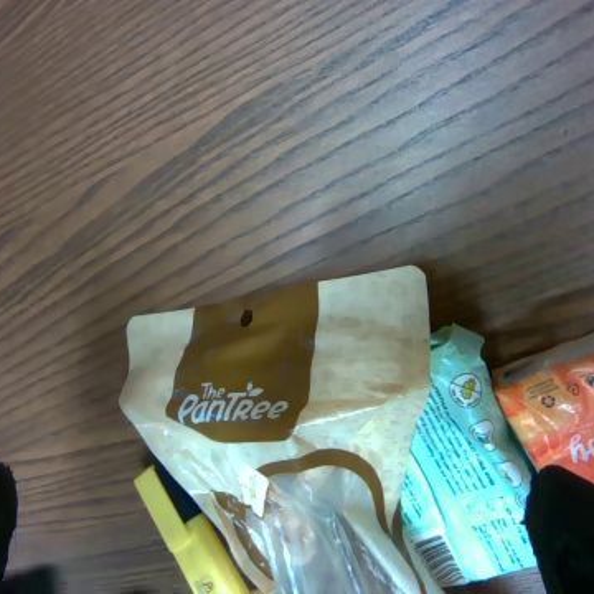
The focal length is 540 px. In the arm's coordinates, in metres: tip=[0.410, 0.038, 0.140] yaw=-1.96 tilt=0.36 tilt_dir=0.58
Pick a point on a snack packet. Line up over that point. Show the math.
Snack packet: at (276, 386)
Spot straight below the gripper: (364, 329)
Offset right in the picture ≈ -0.031 m
Offset up in the picture ≈ -0.025 m
Picture right, in the arm's axes = (cos(yaw), sin(yaw)) = (cos(-1.96), sin(-1.96)) = (-0.379, -0.925)
Picture up, in the arm's axes = (-sin(yaw), cos(yaw)) = (0.925, -0.379)
Move = offset right × picture right + offset up × picture up = -0.031 × (-0.379, -0.925) + (-0.025) × (0.925, -0.379) = (-0.011, 0.038) m
Goal = tip + move = (0.410, 0.038) + (-0.011, 0.038) = (0.399, 0.076) m
Distance to move = √((-0.011)² + 0.038²) = 0.040 m
Lined up already (within 0.02 m)? 0.040 ≥ 0.02, so no
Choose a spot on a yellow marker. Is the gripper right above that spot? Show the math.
Yellow marker: at (192, 542)
Spot straight below the gripper: (364, 329)
Offset right in the picture ≈ -0.081 m
Offset up in the picture ≈ -0.121 m
Picture right, in the arm's axes = (cos(yaw), sin(yaw)) = (cos(-1.96), sin(-1.96)) = (-0.379, -0.925)
Picture up, in the arm's axes = (-sin(yaw), cos(yaw)) = (0.925, -0.379)
Move = offset right × picture right + offset up × picture up = -0.081 × (-0.379, -0.925) + (-0.121) × (0.925, -0.379) = (-0.081, 0.121) m
Goal = tip + move = (0.410, 0.038) + (-0.081, 0.121) = (0.329, 0.159) m
Distance to move = √((-0.081)² + 0.121²) = 0.146 m
Lined up (within 0.02 m)? 0.146 ≥ 0.02, so no
